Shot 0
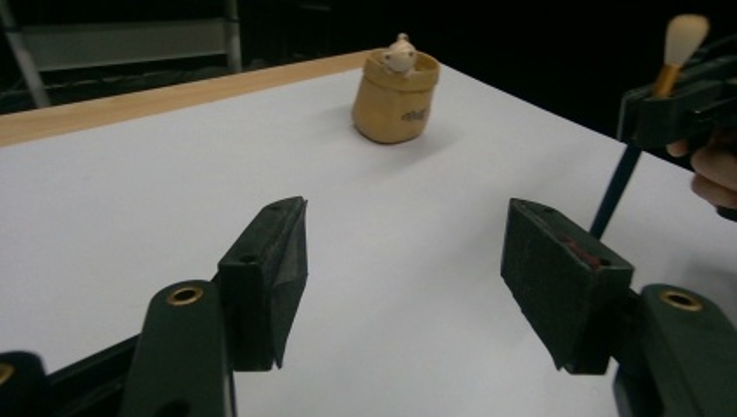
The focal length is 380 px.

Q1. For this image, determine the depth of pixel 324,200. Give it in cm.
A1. Approximately 31.5 cm

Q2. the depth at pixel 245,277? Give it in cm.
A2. Approximately 6.9 cm

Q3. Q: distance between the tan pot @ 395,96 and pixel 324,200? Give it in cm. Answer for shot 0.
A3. Approximately 13.0 cm

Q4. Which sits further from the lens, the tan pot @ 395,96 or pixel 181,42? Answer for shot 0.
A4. Pixel 181,42

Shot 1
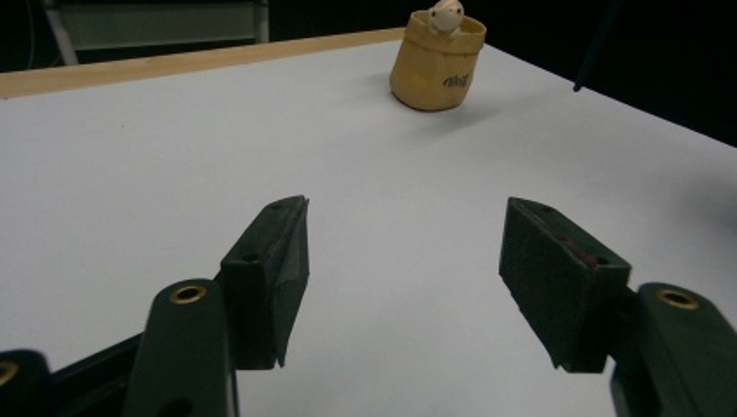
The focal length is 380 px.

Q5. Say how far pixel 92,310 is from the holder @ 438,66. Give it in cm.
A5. Approximately 31.7 cm

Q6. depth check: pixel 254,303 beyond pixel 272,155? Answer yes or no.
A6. No

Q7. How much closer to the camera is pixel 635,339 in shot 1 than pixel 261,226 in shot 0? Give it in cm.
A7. 2.1 cm

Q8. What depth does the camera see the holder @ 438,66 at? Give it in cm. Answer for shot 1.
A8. Approximately 34.9 cm

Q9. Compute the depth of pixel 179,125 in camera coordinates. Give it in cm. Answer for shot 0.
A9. Approximately 36.8 cm

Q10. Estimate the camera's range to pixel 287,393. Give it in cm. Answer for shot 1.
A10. Approximately 15.9 cm

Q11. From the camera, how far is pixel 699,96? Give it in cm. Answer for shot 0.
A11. Approximately 18.0 cm

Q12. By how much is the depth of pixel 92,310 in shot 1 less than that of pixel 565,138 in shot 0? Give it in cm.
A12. 30.6 cm

